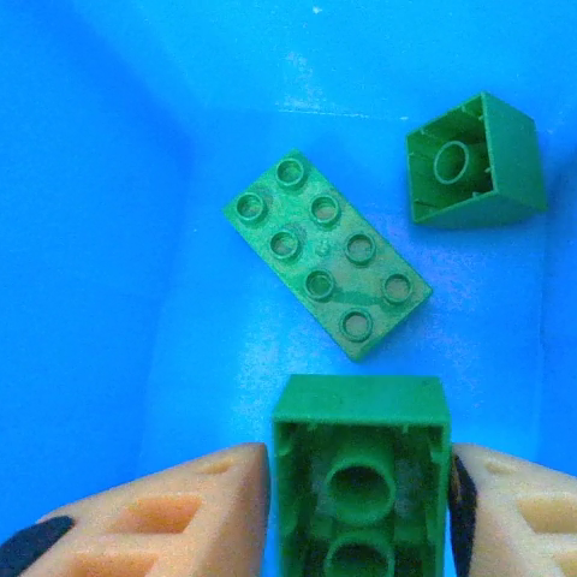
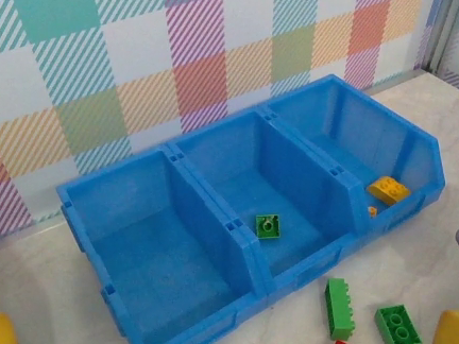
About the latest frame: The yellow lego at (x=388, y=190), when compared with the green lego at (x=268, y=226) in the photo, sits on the right.
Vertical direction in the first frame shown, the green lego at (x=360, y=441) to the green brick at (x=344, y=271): up.
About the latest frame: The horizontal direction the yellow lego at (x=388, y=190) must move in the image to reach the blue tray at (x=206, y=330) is left.
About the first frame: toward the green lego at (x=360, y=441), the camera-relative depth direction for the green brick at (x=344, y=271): closer
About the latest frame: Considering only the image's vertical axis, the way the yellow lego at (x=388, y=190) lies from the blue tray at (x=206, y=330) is up.
